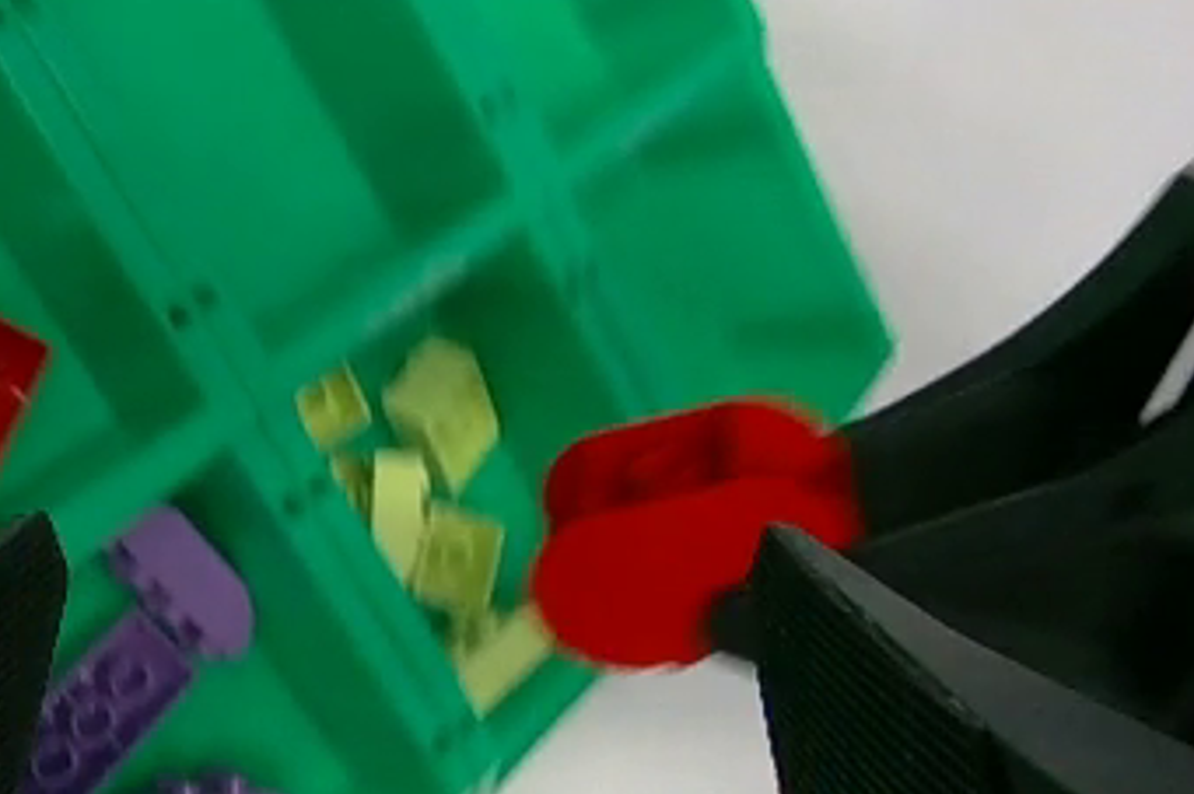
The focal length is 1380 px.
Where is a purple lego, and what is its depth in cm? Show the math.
Pixel: (166, 561)
Edge pixels: (156, 617), (220, 558)
Apparent size = sqrt((220 - 156)^2 + (617 - 558)^2) = 87 px
Physical size ≈ 2.6 cm
Depth = focal length * physical size / apparent size = 1380 * 2.6 / 87 = 41.2 cm
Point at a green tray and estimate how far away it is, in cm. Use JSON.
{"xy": [313, 50], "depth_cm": 46.0}
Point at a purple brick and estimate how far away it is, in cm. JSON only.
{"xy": [96, 715], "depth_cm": 41.1}
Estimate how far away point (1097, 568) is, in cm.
23.5
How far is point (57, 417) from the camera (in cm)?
41.9
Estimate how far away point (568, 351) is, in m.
0.457
